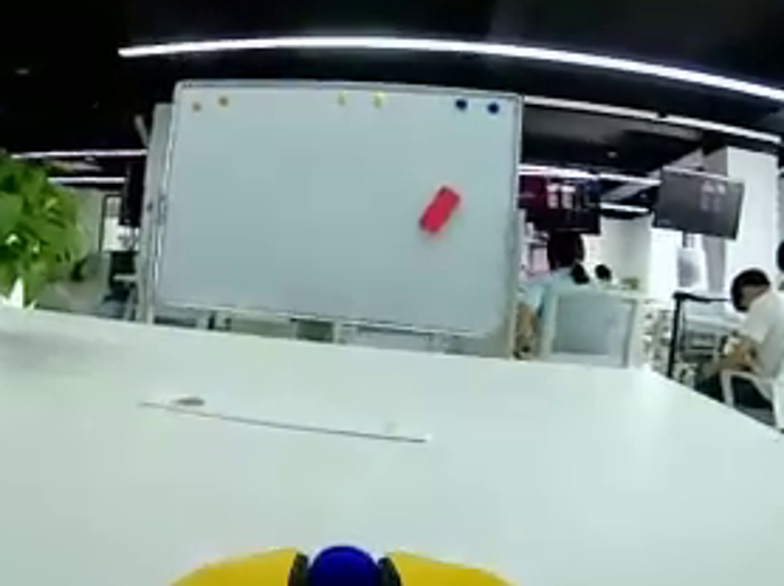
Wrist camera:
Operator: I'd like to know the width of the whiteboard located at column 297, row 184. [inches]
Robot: approx. 23.2 in
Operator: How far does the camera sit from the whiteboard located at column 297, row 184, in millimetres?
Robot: approx. 1453 mm
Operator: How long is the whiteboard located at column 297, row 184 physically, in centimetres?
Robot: approx. 89.4 cm
